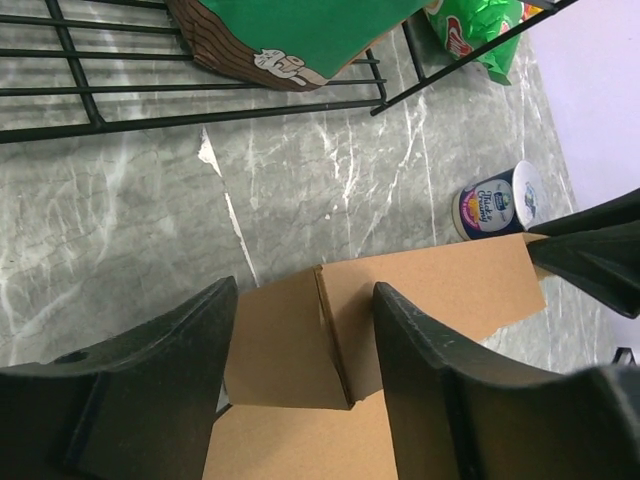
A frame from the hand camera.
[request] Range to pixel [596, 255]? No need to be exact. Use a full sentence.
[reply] From where the picture was taken, pixel [596, 255] is about 0.26 m away.
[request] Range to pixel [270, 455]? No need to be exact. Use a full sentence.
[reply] From where the picture was taken, pixel [270, 455] is about 0.21 m away.
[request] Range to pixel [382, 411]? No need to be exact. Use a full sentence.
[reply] From where the picture was taken, pixel [382, 411] is about 0.27 m away.
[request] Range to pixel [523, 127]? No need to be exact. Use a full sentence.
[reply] From where the picture was taken, pixel [523, 127] is about 0.53 m away.
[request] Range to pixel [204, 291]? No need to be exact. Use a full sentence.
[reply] From where the picture was taken, pixel [204, 291] is about 0.13 m away.
